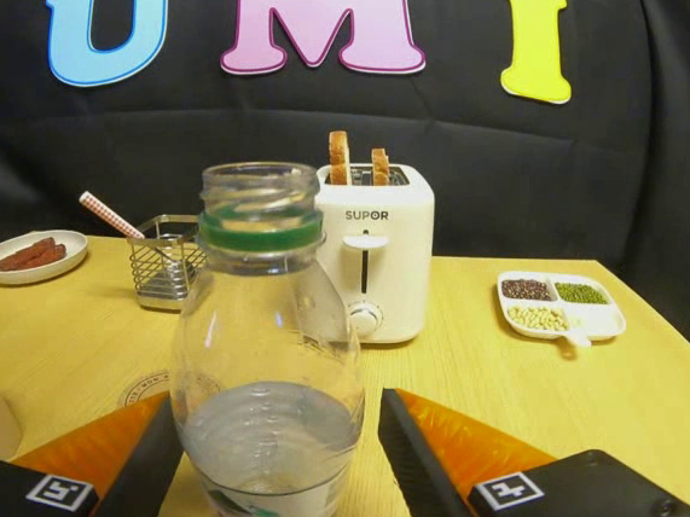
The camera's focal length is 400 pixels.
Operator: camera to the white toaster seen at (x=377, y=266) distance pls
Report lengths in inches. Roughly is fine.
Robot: 13 inches
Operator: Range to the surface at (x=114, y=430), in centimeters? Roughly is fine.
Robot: 10 centimeters
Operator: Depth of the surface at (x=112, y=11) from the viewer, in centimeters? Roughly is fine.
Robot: 52 centimeters
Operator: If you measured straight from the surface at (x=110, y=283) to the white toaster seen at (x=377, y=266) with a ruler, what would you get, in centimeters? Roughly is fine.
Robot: 37 centimeters
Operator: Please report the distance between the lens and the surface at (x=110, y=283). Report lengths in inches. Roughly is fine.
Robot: 18 inches
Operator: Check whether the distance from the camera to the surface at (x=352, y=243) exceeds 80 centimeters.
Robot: nope
